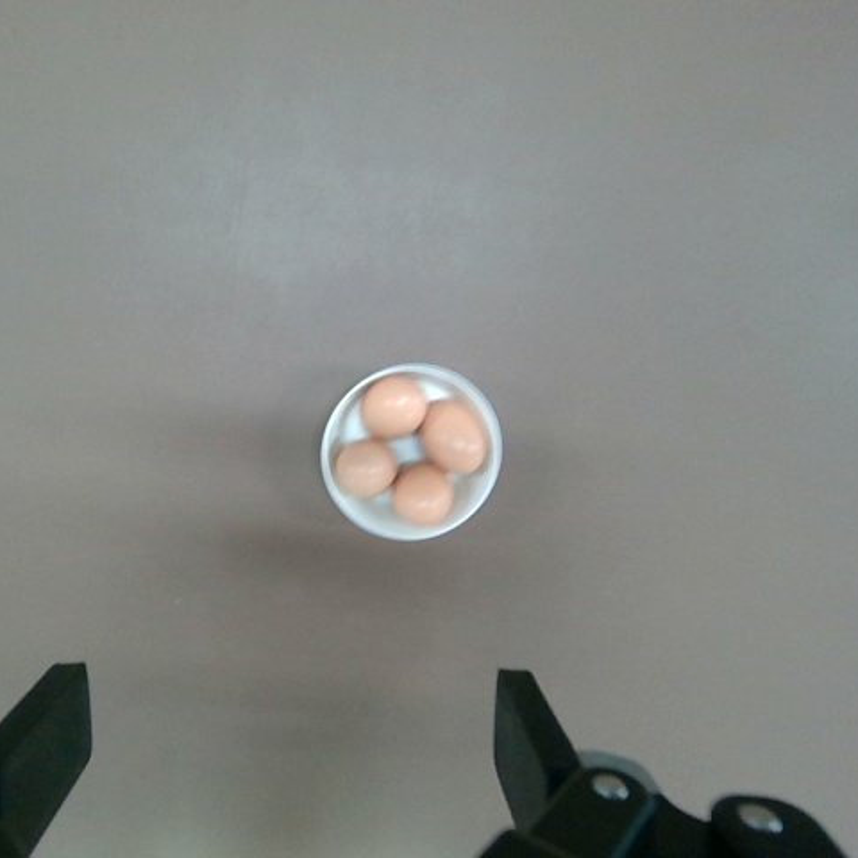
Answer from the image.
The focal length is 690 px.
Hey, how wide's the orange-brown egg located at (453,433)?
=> 1.8 inches.
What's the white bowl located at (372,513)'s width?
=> 4.9 inches.
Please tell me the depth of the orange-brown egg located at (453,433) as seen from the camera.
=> 18.4 inches.
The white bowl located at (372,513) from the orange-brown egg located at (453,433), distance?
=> 3.1 inches.
